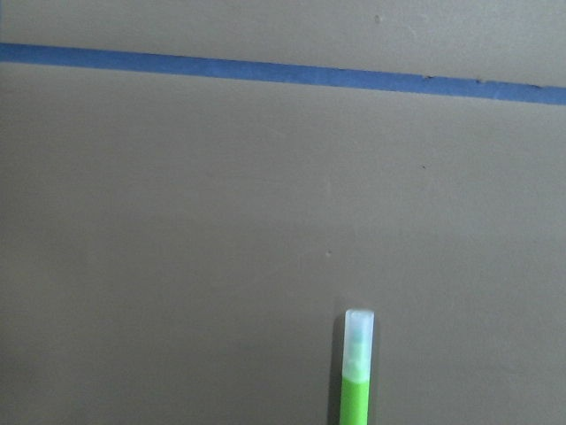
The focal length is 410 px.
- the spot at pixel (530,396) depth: 10 inches.
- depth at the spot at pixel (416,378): 9 inches.
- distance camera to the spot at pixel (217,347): 9 inches.
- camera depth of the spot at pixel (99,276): 9 inches.
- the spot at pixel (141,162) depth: 9 inches.
